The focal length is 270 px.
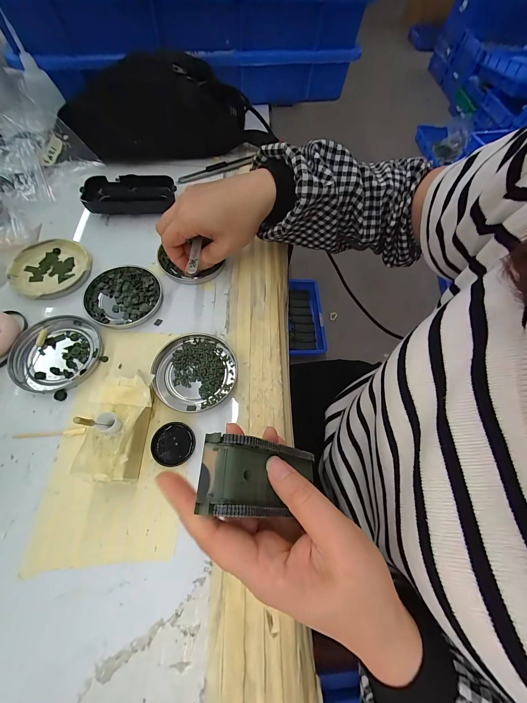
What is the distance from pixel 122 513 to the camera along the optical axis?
0.21m

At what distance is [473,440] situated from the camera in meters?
0.16

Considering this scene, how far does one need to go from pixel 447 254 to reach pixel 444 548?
0.786ft

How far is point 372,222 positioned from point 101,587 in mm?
420

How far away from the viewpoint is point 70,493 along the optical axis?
0.716 feet

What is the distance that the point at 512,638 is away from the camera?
0.12 meters

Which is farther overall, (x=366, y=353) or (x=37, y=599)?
(x=366, y=353)

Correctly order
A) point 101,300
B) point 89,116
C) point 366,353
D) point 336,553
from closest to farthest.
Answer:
point 336,553 < point 101,300 < point 89,116 < point 366,353

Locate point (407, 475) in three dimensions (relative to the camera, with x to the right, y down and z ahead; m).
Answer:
(0.096, 0.083, 0.183)

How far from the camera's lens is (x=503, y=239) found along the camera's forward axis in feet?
0.62

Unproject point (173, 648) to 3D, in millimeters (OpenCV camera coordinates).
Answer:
(-61, 200, 184)

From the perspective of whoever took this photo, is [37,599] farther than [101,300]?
No

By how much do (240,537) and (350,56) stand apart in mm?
718

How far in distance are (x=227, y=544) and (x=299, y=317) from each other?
1.12m

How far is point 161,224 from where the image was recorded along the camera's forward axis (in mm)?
288

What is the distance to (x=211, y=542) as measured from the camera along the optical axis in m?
0.15

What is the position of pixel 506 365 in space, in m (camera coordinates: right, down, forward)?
(0.138, 0.008, 0.155)

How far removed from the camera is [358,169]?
0.29 meters

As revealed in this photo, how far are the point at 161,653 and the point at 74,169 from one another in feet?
1.75

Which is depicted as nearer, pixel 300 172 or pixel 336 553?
pixel 336 553

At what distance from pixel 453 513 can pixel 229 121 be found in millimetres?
522

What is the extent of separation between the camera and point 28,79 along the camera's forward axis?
37.7cm

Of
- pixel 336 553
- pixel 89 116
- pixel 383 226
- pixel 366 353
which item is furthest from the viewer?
pixel 366 353
